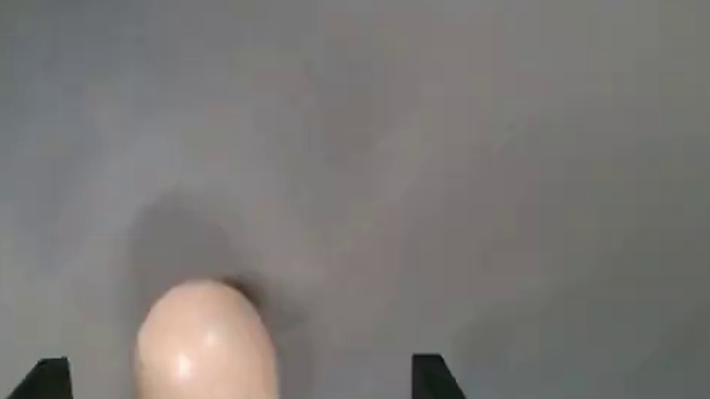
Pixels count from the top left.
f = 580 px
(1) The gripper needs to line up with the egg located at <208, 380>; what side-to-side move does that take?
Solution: left: 1.0 centimetres
